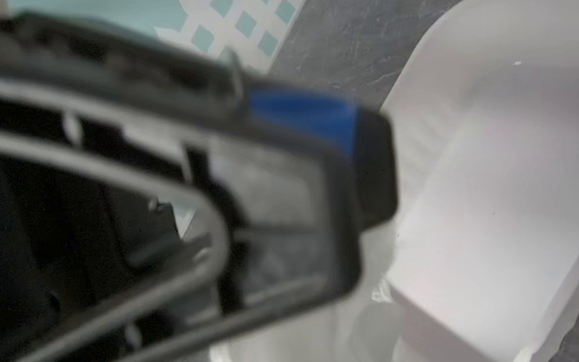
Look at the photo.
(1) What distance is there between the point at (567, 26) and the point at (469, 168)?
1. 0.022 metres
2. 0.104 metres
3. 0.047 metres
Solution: 2.
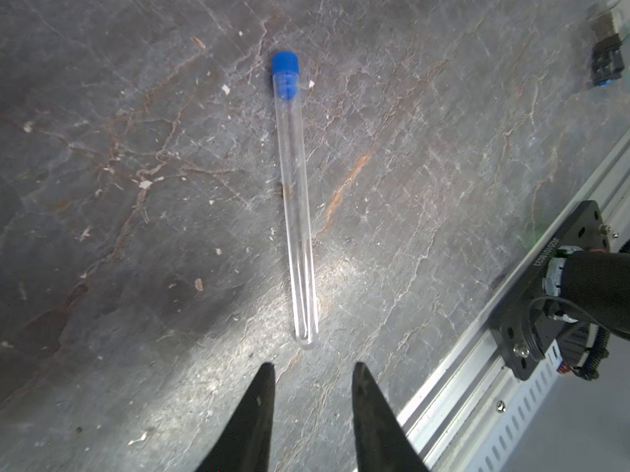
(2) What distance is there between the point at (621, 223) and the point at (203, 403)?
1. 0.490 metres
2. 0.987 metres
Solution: 1.
